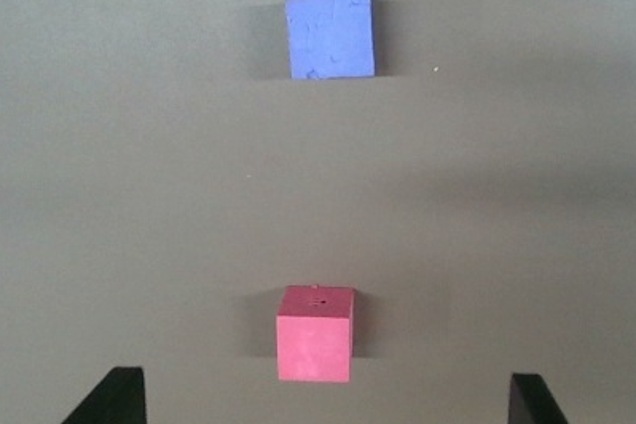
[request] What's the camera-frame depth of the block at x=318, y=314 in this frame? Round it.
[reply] ~51 cm
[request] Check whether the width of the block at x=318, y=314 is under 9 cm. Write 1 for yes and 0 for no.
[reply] 1
